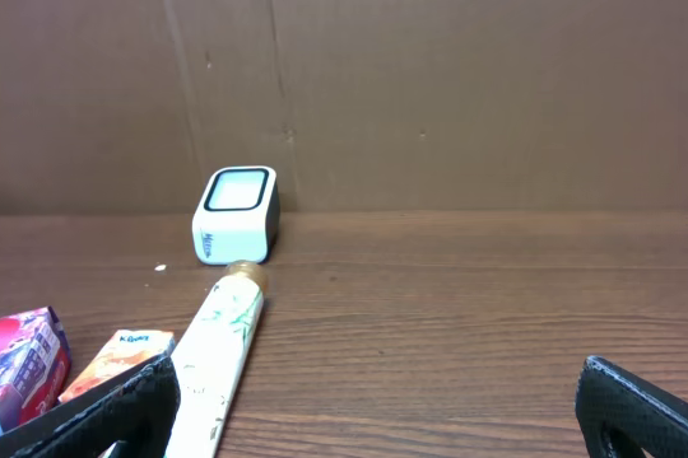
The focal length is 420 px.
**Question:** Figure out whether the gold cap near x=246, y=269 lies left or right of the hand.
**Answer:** left

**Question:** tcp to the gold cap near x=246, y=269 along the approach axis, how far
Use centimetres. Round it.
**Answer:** approx. 29 centimetres

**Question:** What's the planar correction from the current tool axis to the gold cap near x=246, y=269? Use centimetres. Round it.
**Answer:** left 13 centimetres and down 14 centimetres

